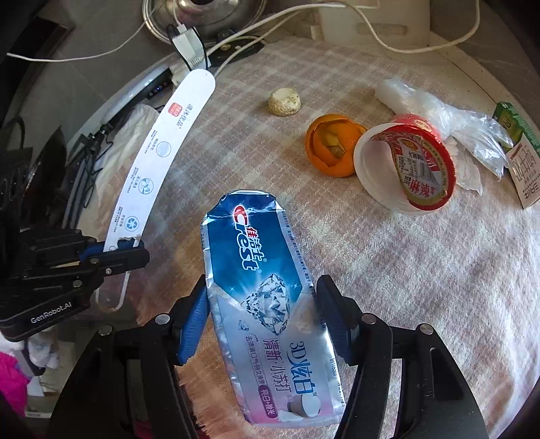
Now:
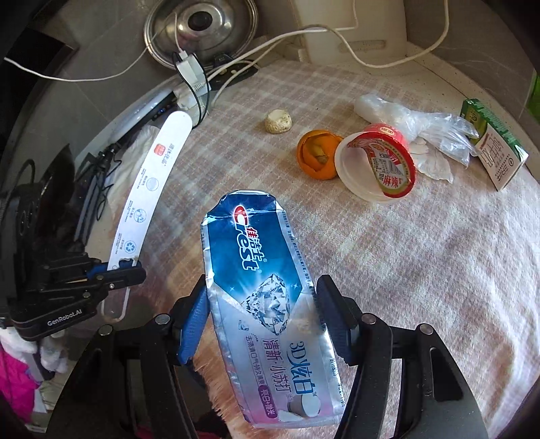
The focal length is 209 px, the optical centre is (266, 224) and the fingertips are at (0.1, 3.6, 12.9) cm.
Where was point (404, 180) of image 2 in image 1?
[439, 190]
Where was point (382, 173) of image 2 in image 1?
[409, 176]
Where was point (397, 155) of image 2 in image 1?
[436, 159]
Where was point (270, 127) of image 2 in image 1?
[274, 108]
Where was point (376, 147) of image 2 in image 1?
[406, 144]
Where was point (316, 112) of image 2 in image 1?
[329, 94]
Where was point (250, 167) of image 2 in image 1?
[248, 155]
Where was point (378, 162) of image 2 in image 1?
[404, 162]
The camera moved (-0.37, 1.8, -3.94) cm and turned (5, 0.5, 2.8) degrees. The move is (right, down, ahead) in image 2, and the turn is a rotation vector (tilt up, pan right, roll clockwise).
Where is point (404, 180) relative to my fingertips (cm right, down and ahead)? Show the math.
Match in image 1: (439, 190)
Lens distortion: too large to triangulate
Depth ≈ 14.1 cm
Right of the camera ≈ 11.3 cm
Down from the camera ≈ -3.6 cm
Offset = (right, down, depth) - fingertips = (11.3, -3.6, 14.1) - (0.1, 3.6, 12.9) = (11.2, -7.2, 1.2) cm
Would the fingertips close on that exact spot? no
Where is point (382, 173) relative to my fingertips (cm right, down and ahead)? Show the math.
Match in image 1: (409, 176)
Lens distortion: too large to triangulate
Depth ≈ 17.5 cm
Right of the camera ≈ 11.3 cm
Down from the camera ≈ -5.0 cm
Offset = (right, down, depth) - fingertips = (11.3, -5.0, 17.5) - (0.1, 3.6, 12.9) = (11.2, -8.6, 4.6) cm
Would the fingertips close on that exact spot? no
